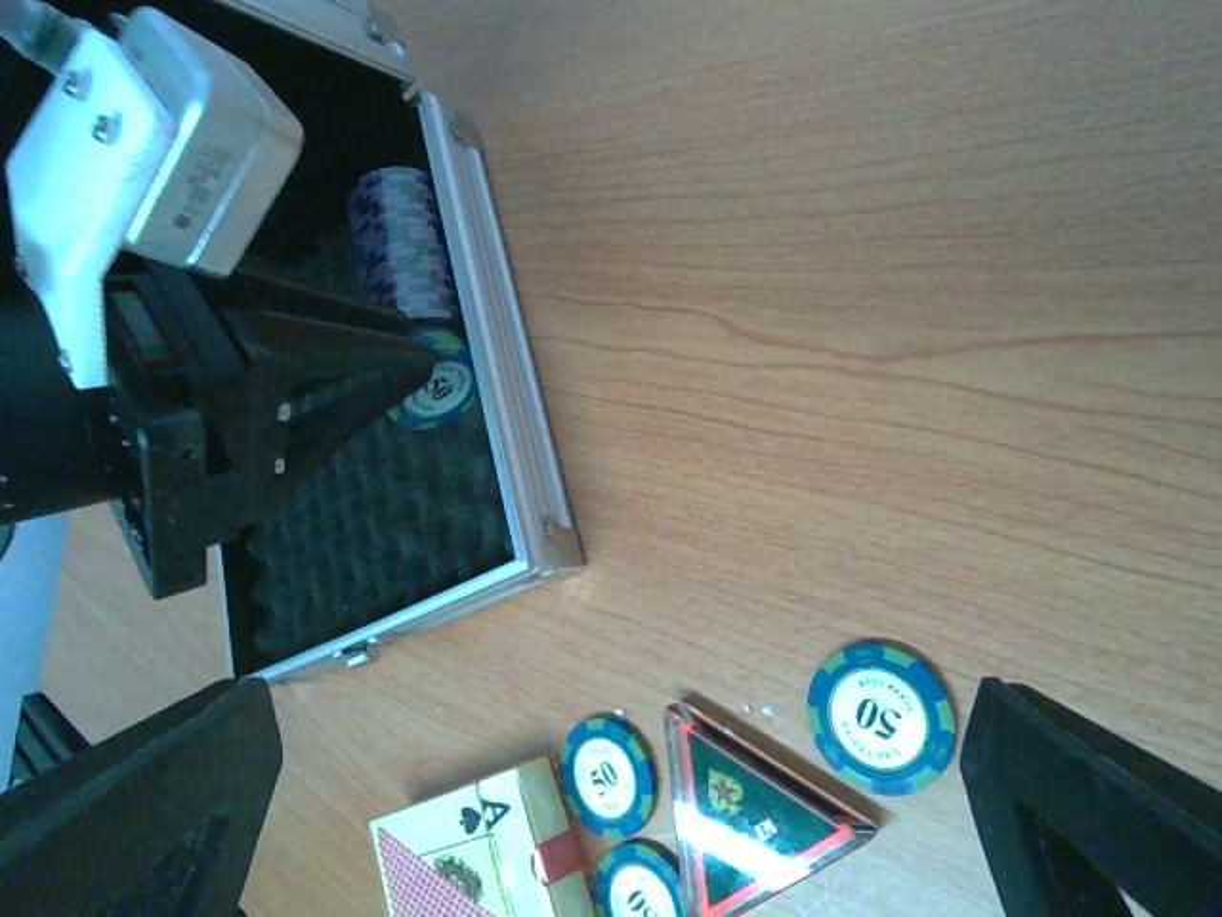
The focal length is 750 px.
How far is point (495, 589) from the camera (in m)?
0.261
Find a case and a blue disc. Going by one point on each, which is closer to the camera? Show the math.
Case: at (333, 58), depth: about 27.7 cm
Blue disc: at (881, 707), depth: about 20.2 cm
Depths: 20.2 < 27.7
Closer: blue disc
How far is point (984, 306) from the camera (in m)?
0.197
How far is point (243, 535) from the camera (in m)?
0.383
